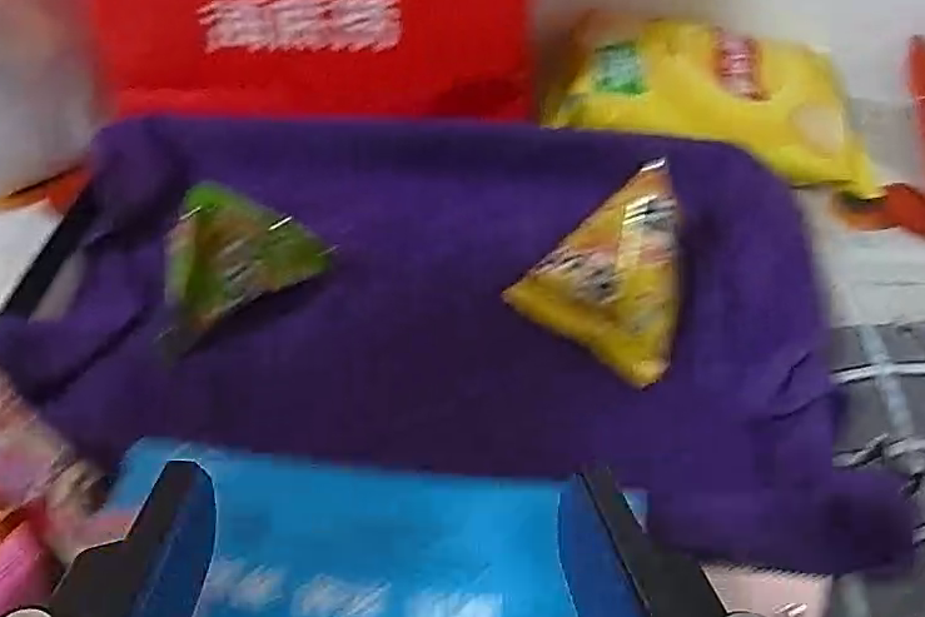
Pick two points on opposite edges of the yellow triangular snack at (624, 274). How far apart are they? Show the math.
Real span ≈ 6.1 cm
Edges: (578, 223), (676, 330)
Span in pixels = √((676 − 578)² + (330 − 223)²) = 145 px
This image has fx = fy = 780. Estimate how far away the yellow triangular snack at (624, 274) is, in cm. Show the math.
Distance from the camera = focal length × real span / span in pixels = 780 × 6.1 / 145 = 32.8 cm
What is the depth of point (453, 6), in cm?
33.7
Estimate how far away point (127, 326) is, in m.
0.33
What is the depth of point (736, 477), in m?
0.26
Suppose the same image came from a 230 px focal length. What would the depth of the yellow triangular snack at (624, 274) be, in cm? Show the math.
Distance from the camera = focal length × real span / span in pixels = 230 × 6.1 / 145 = 9.7 cm
